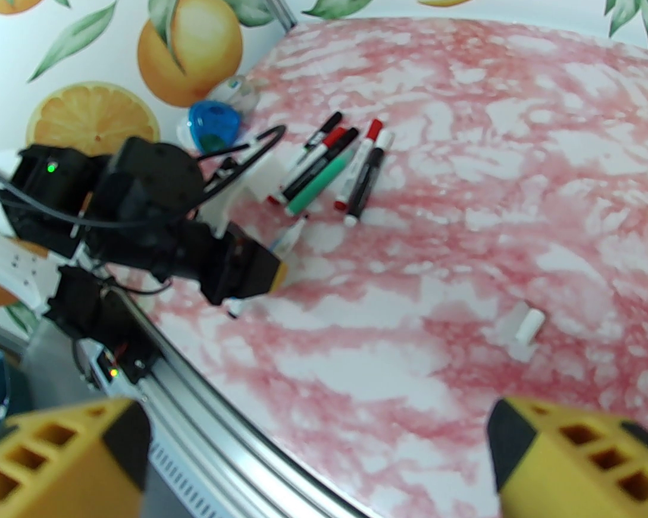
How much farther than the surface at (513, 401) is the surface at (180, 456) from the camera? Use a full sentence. With the surface at (513, 401) set to zero depth, the surface at (180, 456) sits at 31.2 cm.
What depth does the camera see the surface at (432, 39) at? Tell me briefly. The surface at (432, 39) sits 57.7 cm from the camera.
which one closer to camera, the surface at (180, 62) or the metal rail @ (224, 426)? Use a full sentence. Between the surface at (180, 62) and the metal rail @ (224, 426), the lens is nearest to the metal rail @ (224, 426).
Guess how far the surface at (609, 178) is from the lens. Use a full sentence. The estimated depth of the surface at (609, 178) from the camera is 33.3 cm.
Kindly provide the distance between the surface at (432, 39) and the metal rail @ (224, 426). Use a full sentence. The distance separating the surface at (432, 39) and the metal rail @ (224, 426) is roughly 65.1 cm.
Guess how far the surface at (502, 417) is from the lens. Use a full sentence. Along the camera's viewing axis, the surface at (502, 417) is 8.8 cm out.
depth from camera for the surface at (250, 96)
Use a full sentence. Looking through the camera, the surface at (250, 96) is about 68.2 cm away.
